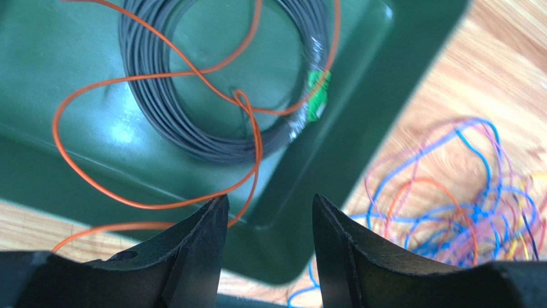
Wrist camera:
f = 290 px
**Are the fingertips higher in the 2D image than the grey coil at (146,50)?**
no

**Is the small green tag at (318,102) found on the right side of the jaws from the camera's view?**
yes

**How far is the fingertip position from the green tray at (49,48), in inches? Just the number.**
6

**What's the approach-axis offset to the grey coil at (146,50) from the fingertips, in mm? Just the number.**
70

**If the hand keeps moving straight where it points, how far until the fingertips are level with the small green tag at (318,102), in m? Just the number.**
0.07

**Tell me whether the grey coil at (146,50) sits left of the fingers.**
yes

